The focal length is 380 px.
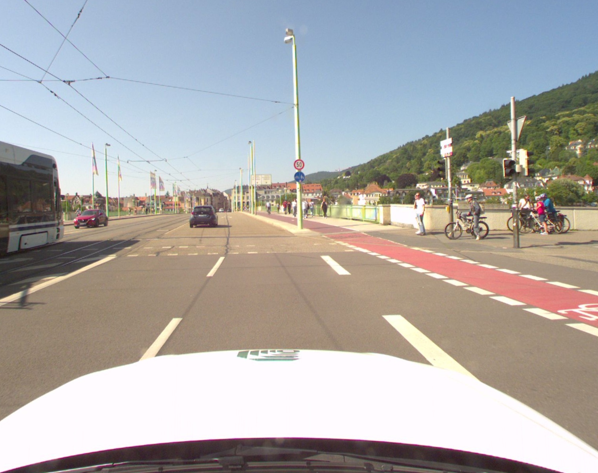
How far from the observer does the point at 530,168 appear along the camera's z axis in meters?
12.9

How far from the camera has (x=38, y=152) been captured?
1314 cm

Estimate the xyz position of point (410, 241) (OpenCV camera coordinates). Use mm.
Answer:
(4035, 144, 14713)

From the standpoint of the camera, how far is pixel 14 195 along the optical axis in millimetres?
11579

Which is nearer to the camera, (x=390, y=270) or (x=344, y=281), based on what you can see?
(x=344, y=281)

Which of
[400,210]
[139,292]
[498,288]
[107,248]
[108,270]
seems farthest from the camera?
[400,210]

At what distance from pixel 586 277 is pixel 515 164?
576 cm

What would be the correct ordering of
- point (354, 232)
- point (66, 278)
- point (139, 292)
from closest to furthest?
1. point (139, 292)
2. point (66, 278)
3. point (354, 232)

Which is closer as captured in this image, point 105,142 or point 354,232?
point 354,232

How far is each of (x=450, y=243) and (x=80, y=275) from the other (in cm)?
1165

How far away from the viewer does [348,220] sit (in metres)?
25.2

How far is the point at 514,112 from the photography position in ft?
41.9

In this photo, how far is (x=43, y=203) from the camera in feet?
44.7

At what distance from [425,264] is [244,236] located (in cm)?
904

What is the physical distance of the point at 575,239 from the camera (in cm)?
1481

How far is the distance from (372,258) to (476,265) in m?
2.45

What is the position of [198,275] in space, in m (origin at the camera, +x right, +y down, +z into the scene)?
(-2.16, 0.81, 8.09)

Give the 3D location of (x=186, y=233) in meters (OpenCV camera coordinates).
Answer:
(-5.66, -0.16, 18.74)

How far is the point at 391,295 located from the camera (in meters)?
6.58

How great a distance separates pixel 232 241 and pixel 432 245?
7.37 m

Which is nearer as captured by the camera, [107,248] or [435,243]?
[107,248]

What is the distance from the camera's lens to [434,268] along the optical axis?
916 centimetres

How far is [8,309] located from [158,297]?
84.9 inches
